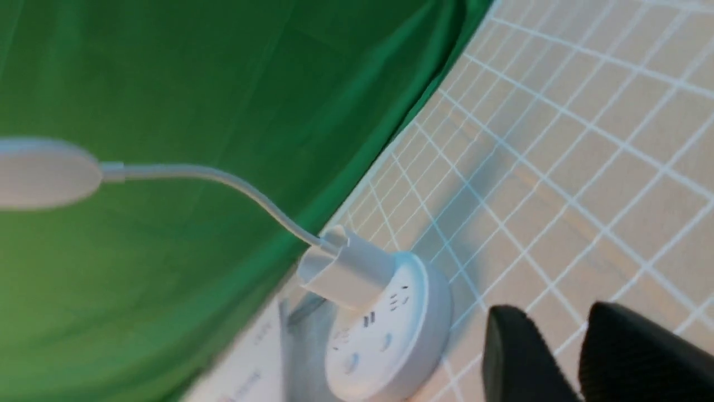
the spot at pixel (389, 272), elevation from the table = 36 mm.
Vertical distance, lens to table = 258 mm.
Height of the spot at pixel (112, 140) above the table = 281 mm.
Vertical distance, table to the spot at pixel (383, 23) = 93 mm.
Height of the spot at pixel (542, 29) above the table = 0 mm.
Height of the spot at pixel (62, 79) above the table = 359 mm.
